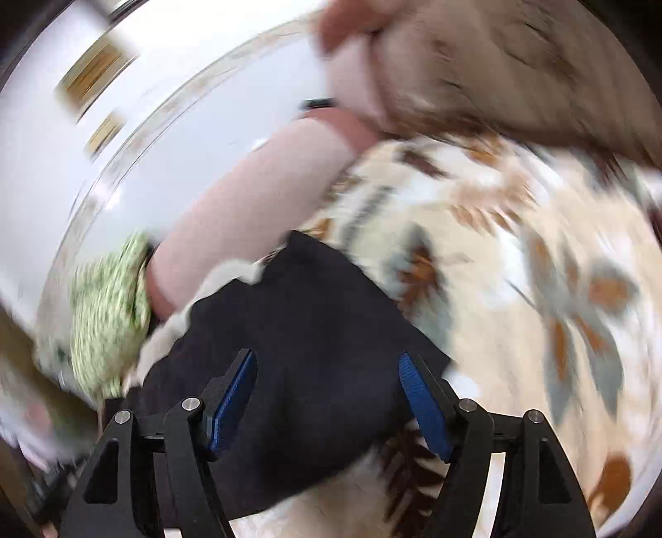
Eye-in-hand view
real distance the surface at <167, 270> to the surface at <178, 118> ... 53.4 centimetres
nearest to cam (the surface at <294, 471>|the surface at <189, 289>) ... the surface at <294, 471>
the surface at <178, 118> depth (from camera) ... 61.7 centimetres
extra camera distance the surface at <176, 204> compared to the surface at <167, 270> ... 15.4 centimetres
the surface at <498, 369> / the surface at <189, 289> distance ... 66.4 centimetres
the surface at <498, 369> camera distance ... 15.1 centimetres
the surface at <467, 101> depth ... 34.5 centimetres
